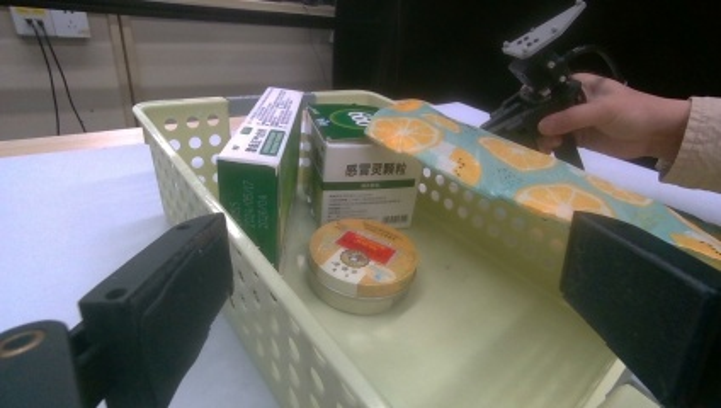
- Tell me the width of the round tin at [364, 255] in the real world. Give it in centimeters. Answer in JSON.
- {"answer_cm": 6.3}
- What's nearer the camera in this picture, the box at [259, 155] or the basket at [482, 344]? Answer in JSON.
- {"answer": "box"}
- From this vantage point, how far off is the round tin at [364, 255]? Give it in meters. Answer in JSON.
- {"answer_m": 0.231}
